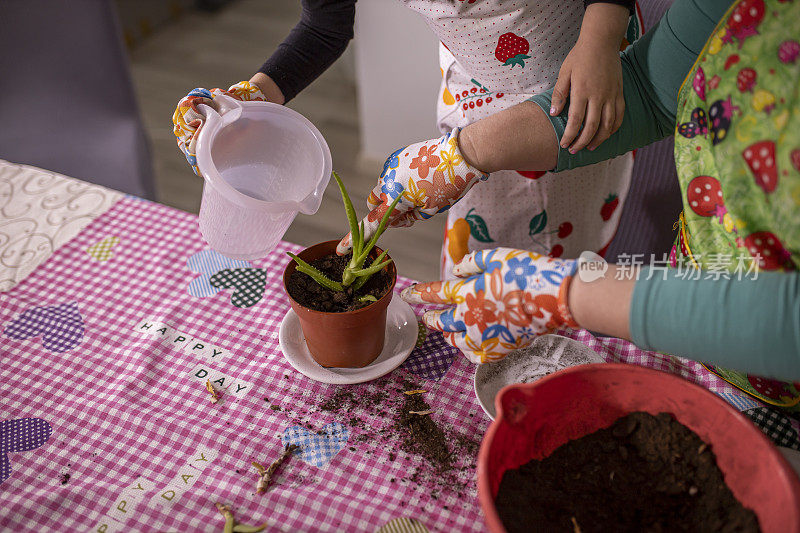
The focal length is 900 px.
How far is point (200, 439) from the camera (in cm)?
95.1
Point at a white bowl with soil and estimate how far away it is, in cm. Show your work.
Pixel: (529, 366)
Endpoints: (475, 388), (584, 344)
Size in pixels = sqrt((584 - 475)^2 + (388 - 344)^2) = 118 px
Real size: about 12.9 cm
Depth = focal length * real size / size in pixels = 900 * 12.9 / 118 = 98.4 cm
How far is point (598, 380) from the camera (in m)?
0.86
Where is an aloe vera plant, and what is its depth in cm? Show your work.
Pixel: (359, 251)
Endpoints: (336, 290), (398, 195)
Size in pixels = sqrt((398 - 336)^2 + (290 - 195)^2) = 113 px
Real size: about 12.2 cm
Depth = focal length * real size / size in pixels = 900 * 12.2 / 113 = 97.2 cm
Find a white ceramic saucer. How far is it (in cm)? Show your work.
Pixel: (353, 375)
Endpoints: (285, 357), (416, 338)
Size in pixels = sqrt((416 - 285)^2 + (357 - 338)^2) = 132 px
Real size: about 15.3 cm
Depth = focal length * real size / size in pixels = 900 * 15.3 / 132 = 104.3 cm
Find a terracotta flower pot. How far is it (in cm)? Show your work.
Pixel: (342, 326)
Endpoints: (310, 247), (362, 366)
Size in pixels = sqrt((362 - 310)^2 + (366 - 247)^2) = 130 px
Real size: about 14.0 cm
Depth = focal length * real size / size in pixels = 900 * 14.0 / 130 = 96.9 cm
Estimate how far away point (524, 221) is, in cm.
125.9
